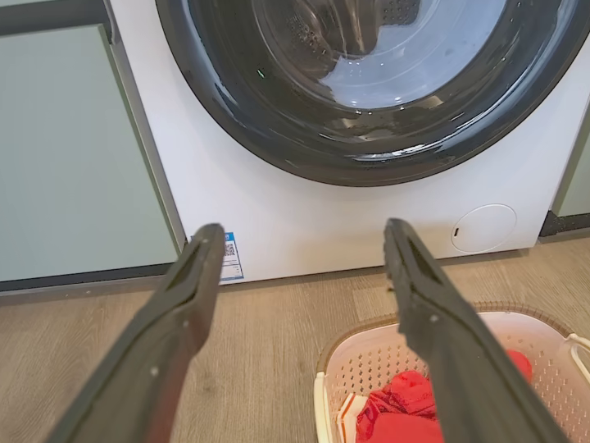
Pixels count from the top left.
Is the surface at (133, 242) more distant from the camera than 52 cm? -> Yes.
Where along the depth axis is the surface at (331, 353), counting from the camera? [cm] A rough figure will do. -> 47 cm.
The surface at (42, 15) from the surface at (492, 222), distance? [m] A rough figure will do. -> 0.70 m.
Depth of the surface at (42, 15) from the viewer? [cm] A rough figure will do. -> 43 cm.
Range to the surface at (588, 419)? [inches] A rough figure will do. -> 16 in.
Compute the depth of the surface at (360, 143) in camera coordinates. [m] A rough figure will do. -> 0.52 m.
